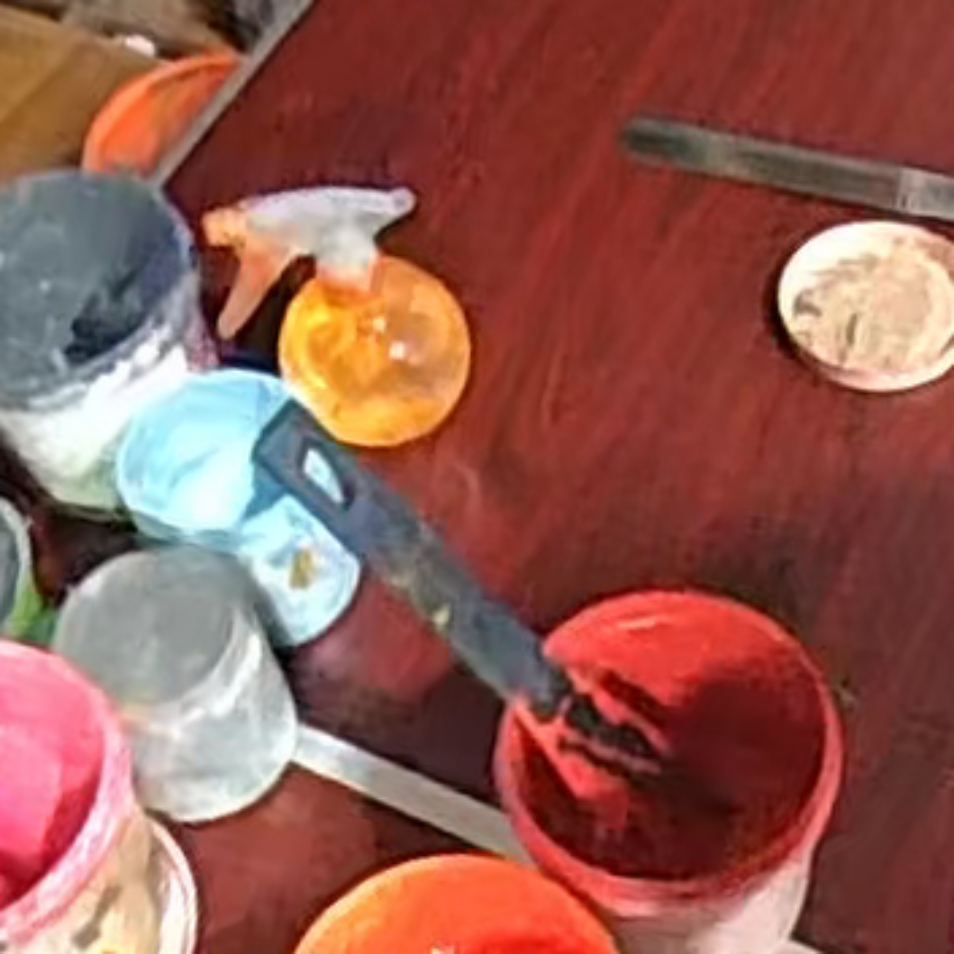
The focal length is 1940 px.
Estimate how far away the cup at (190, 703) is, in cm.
83.4
